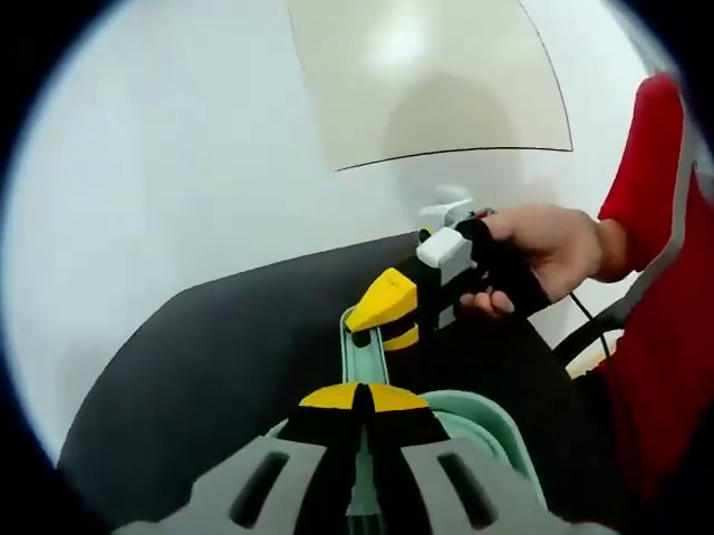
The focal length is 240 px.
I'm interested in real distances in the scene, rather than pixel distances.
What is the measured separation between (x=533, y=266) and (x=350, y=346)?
16.6cm

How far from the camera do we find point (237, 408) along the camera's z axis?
157 millimetres

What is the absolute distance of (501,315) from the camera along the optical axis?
0.168m

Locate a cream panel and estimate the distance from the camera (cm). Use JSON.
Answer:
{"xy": [430, 78], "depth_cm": 31.3}

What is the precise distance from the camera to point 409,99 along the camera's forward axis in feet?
1.112

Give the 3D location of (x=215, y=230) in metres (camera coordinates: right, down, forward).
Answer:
(-0.344, -0.104, 0.462)

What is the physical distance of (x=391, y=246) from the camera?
0.411 metres

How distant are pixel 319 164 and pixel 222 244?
292 mm

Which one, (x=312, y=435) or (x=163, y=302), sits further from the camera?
(x=163, y=302)

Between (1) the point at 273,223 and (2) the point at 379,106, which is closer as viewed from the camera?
(2) the point at 379,106

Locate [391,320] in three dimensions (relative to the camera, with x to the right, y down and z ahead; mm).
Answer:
(17, 30, 153)

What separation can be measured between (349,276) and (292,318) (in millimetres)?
106

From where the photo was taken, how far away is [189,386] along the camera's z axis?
0.186 meters

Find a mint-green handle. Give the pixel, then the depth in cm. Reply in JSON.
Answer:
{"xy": [366, 354], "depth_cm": 14.5}

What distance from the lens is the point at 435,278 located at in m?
0.158

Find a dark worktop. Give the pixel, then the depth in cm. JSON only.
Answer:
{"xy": [223, 368], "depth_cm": 20.9}

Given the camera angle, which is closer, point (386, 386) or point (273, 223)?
point (386, 386)

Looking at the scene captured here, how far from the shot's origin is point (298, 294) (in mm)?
325

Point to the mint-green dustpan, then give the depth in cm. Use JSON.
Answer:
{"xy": [491, 429], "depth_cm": 8.5}

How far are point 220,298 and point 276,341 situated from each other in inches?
9.37

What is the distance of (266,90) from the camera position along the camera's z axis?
0.329m
